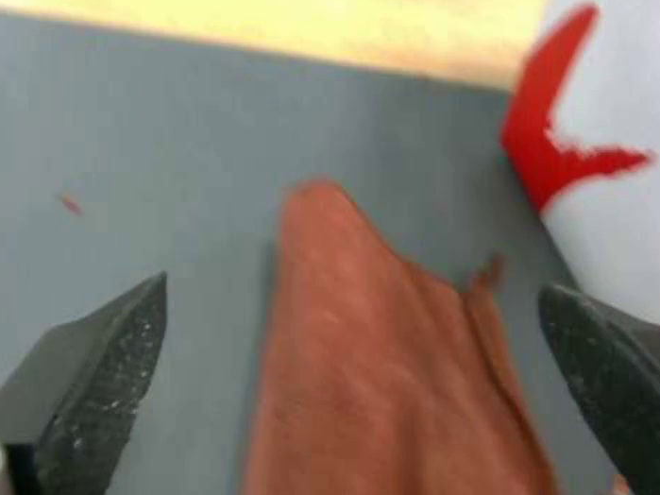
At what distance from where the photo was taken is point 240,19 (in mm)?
418

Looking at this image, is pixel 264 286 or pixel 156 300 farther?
pixel 264 286

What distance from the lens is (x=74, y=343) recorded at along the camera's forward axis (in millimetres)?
86

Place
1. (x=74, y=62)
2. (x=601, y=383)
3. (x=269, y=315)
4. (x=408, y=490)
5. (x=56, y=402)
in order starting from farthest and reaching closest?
(x=74, y=62), (x=269, y=315), (x=408, y=490), (x=601, y=383), (x=56, y=402)

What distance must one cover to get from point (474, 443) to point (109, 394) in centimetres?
15.5

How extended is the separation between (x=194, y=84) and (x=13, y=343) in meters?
0.194

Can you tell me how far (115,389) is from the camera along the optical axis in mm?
89

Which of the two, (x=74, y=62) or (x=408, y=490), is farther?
(x=74, y=62)

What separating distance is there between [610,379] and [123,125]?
0.997 feet

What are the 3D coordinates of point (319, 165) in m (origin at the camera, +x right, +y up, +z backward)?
(-0.007, 0.040, -0.311)

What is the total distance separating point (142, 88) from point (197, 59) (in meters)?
0.053

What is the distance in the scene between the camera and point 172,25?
40.0 cm

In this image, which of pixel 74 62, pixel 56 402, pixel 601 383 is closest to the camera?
pixel 56 402

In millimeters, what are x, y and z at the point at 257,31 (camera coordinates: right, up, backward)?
(-64, 142, -411)

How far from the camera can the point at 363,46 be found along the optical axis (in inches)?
16.30

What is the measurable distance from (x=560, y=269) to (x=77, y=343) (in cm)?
26.5

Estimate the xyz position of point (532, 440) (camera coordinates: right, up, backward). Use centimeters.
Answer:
(8.9, -6.4, -20.2)

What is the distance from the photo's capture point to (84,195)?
269 mm

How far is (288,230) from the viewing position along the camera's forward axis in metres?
0.252

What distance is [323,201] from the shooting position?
26.7 centimetres

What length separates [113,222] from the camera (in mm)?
259

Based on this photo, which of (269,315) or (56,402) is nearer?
(56,402)

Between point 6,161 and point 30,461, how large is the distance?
271 mm
